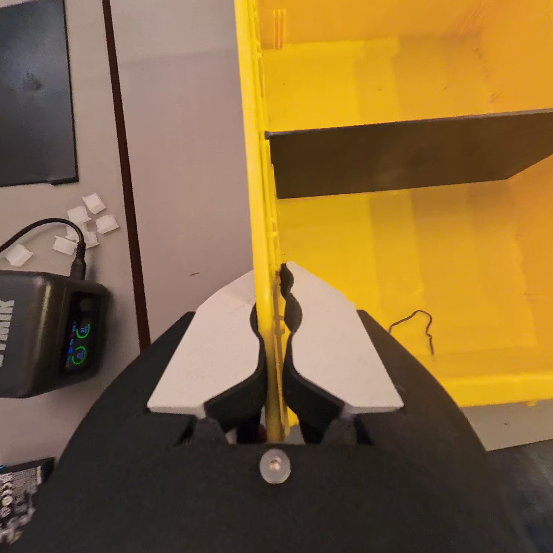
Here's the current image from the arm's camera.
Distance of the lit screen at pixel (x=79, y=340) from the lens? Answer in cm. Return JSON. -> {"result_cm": 17.7}
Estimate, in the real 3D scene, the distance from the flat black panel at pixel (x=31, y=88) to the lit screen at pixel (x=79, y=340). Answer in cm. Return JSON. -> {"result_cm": 24.3}
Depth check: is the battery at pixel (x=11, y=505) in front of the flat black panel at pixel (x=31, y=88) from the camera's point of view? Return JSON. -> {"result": true}
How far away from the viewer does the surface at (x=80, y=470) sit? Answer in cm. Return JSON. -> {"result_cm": 5.0}
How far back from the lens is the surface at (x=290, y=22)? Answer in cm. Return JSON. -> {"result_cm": 20.3}
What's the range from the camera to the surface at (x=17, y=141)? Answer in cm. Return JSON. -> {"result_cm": 23.5}
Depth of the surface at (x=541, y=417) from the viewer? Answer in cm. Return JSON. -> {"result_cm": 18.1}
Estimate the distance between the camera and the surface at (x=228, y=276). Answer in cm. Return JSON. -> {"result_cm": 20.4}
